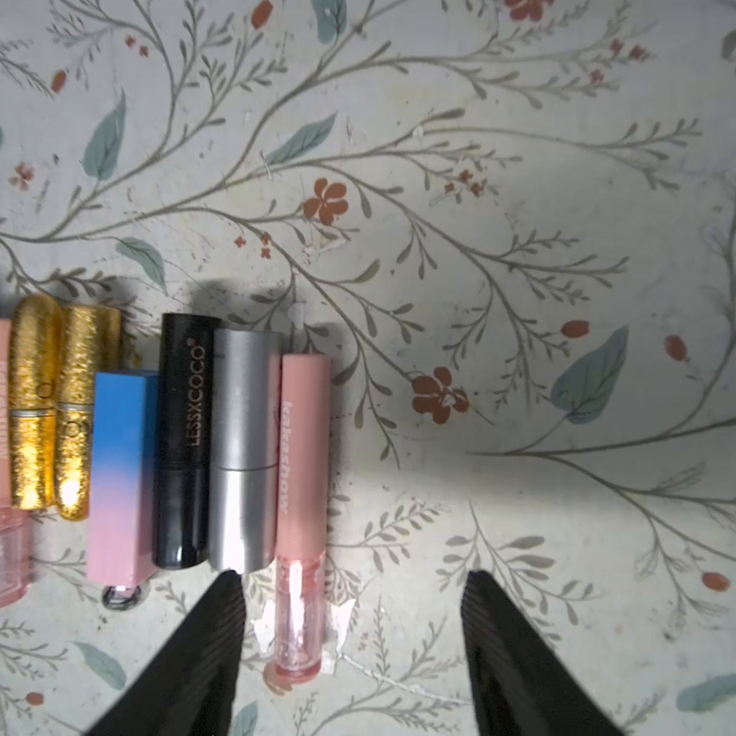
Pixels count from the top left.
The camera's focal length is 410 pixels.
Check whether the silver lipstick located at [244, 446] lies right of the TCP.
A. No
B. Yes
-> A
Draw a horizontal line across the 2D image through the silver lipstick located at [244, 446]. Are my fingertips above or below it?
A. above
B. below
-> B
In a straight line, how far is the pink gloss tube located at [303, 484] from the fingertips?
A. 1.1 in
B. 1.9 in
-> B
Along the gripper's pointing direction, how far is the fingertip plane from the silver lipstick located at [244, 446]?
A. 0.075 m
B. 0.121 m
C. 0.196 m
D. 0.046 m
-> D
